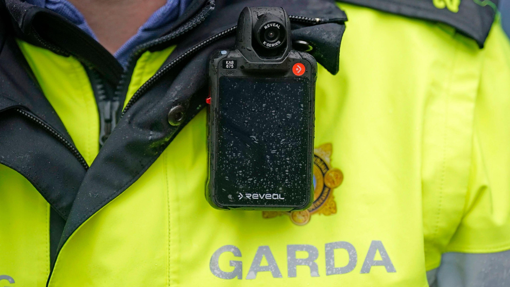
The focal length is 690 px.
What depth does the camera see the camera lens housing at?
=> The depth of the camera lens housing is 35.8 cm.
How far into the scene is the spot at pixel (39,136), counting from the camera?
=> Along the camera's viewing axis, the spot at pixel (39,136) is 39.1 cm out.
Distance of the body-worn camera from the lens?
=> From where the picture was taken, the body-worn camera is about 36.5 cm away.
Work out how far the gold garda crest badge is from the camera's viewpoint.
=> The camera sees the gold garda crest badge at a depth of 39.7 cm.
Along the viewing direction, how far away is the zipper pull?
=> The estimated depth of the zipper pull from the camera is 40.8 cm.
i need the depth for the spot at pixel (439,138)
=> The spot at pixel (439,138) is at a depth of 39.8 cm.
